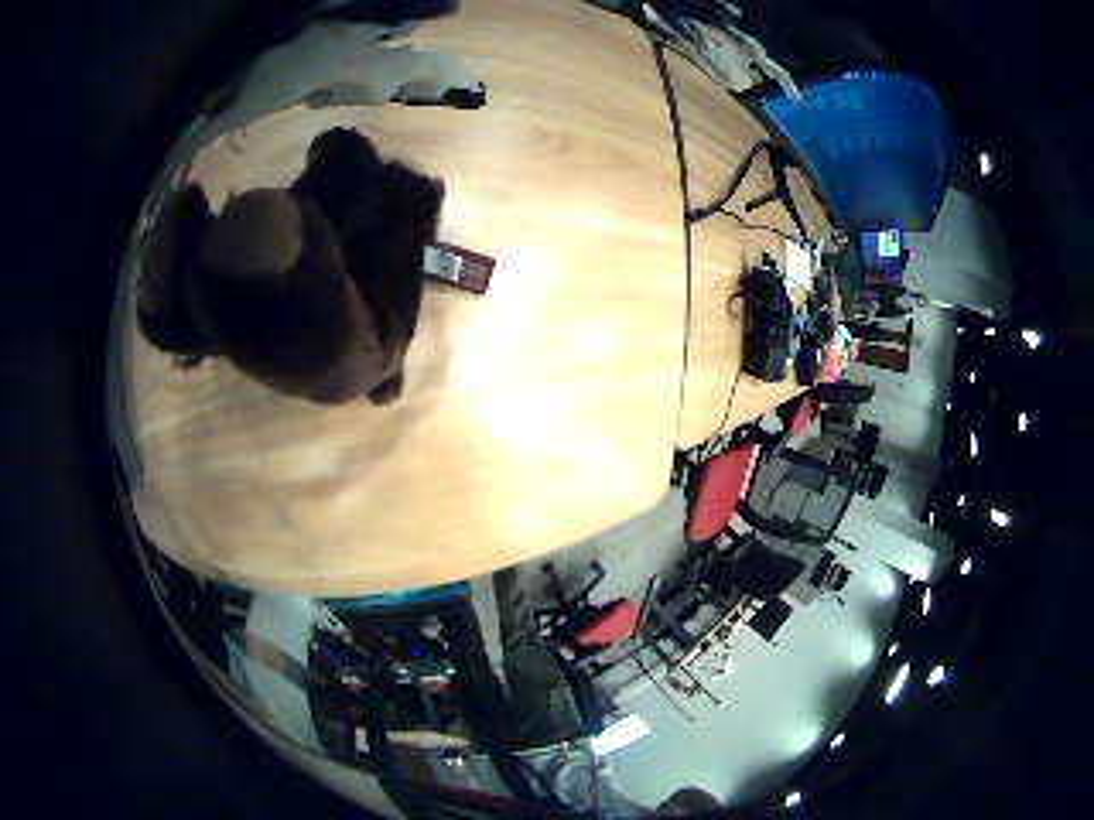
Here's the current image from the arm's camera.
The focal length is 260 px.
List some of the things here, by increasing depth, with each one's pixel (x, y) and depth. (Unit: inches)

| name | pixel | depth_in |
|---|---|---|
| brown chocolate bar | [463, 268] | 5.8 |
| black bag | [767, 305] | 13.8 |
| red chair | [719, 483] | 37.3 |
| red chair | [801, 411] | 55.4 |

